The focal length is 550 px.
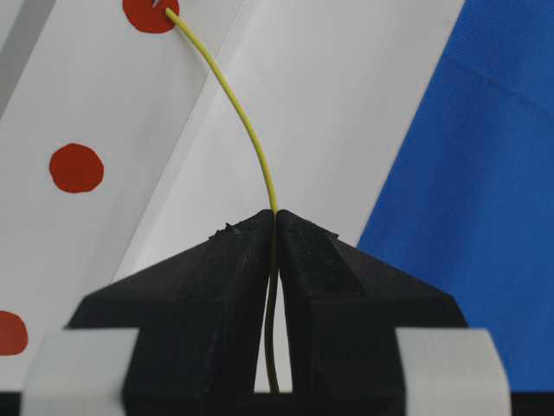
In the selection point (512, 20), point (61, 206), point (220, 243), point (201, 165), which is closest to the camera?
point (220, 243)

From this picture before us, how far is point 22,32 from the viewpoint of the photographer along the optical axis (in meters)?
0.17

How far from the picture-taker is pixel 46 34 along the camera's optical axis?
16.2 centimetres

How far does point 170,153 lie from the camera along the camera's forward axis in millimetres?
183

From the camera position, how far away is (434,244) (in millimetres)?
250

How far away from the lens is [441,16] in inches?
9.40

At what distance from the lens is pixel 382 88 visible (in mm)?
235

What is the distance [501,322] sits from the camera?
26.0cm

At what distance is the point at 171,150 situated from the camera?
18.3cm

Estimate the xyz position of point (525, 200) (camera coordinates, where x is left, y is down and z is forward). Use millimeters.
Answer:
(-121, -2, 259)

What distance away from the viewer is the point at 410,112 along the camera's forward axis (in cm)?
24.0

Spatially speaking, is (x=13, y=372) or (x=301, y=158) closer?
(x=13, y=372)

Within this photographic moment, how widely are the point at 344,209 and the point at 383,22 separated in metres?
0.08

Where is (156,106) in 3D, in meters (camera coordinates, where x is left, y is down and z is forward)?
(0.036, -0.031, 0.176)

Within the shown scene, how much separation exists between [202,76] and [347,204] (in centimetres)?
9.0

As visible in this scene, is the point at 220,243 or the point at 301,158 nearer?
the point at 220,243

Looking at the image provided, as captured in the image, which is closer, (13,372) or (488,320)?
(13,372)

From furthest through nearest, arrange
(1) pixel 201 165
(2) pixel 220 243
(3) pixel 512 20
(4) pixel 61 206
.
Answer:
(3) pixel 512 20
(1) pixel 201 165
(4) pixel 61 206
(2) pixel 220 243

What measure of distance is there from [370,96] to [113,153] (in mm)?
114

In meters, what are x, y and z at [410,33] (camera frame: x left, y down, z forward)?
(-0.061, -0.073, 0.236)

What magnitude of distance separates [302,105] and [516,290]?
136 millimetres

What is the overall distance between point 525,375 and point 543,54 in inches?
6.02

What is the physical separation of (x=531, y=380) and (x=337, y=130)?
15.6 cm
